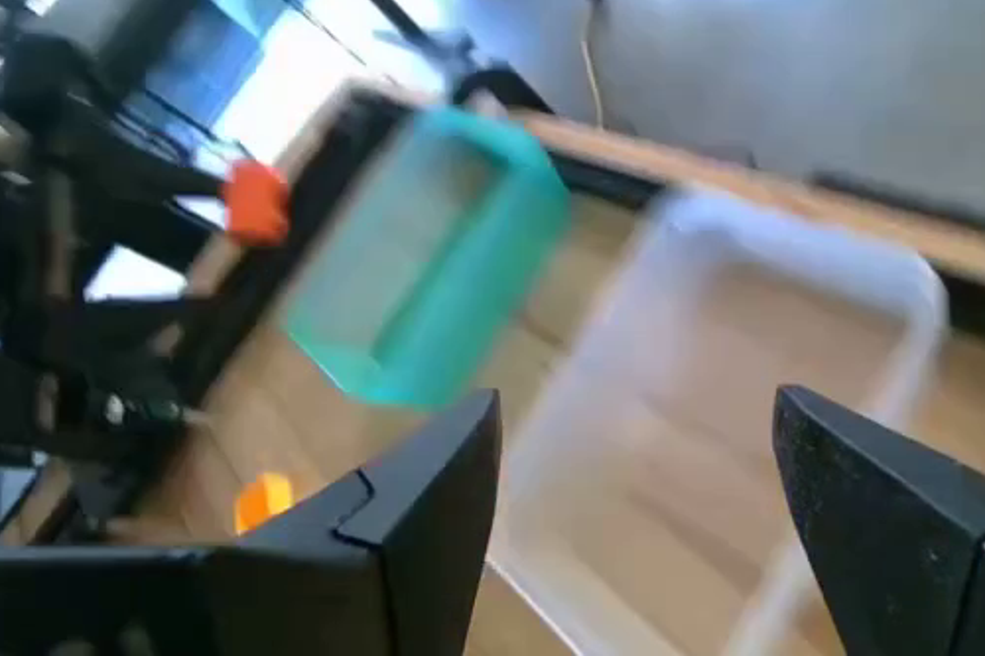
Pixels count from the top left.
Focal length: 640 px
If the robot kept only the right half of the image, would the part of the white bin @ (757, 302) still be visible?
yes
One statement says the white bin @ (757, 302) is right of the image centre; another says it is left. Which should be accepted, the first or the second?
the first
